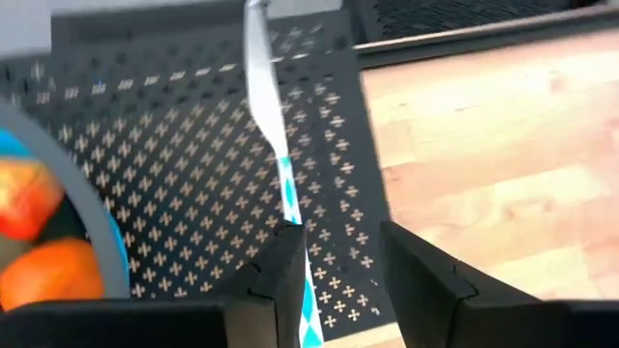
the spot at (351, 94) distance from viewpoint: 20.8 cm.
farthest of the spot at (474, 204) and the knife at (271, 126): The spot at (474, 204).
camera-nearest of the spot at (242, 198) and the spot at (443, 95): The spot at (242, 198).
